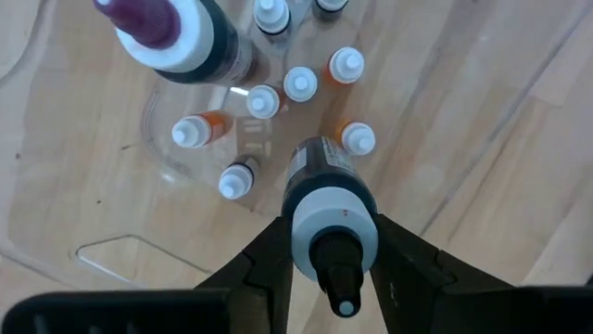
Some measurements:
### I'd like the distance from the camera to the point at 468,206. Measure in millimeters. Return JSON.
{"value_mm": 218}

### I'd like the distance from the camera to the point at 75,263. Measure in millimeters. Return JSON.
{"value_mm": 234}

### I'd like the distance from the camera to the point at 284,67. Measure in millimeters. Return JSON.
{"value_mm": 195}

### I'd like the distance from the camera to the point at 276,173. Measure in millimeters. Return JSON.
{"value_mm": 213}

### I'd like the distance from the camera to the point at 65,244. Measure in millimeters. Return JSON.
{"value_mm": 230}

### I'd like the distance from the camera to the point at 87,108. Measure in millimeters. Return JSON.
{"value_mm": 204}

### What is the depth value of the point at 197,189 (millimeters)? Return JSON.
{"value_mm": 217}

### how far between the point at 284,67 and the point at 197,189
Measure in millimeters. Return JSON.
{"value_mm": 106}

